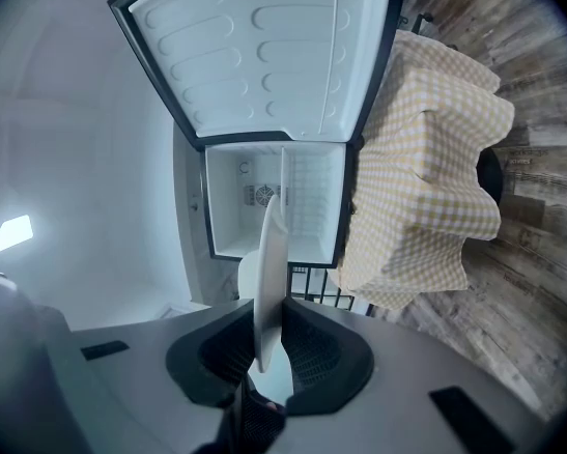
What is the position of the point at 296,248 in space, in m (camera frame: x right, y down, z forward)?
(0.052, 0.082, 0.601)

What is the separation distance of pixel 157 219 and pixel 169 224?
0.637 feet

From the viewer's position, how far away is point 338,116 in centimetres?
29.3

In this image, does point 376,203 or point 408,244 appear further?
point 376,203

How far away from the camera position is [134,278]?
1.67 meters

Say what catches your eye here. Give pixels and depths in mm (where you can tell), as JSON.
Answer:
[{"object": "plate", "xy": [270, 267]}, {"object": "fridge", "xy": [315, 196], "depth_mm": 649}]

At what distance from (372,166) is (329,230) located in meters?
0.27

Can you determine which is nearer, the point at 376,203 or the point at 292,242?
the point at 376,203

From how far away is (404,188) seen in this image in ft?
0.75

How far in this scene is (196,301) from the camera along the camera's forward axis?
5.929 ft

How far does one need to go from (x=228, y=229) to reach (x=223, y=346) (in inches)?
23.49

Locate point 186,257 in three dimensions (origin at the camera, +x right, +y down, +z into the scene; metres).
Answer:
(-1.129, 0.364, 1.621)

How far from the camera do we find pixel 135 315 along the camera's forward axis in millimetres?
1215

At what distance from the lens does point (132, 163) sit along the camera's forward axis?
1.29 metres

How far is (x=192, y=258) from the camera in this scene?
172.7 centimetres

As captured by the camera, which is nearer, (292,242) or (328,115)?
(328,115)

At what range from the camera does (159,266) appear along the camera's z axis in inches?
65.21

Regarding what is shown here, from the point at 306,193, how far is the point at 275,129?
351 mm
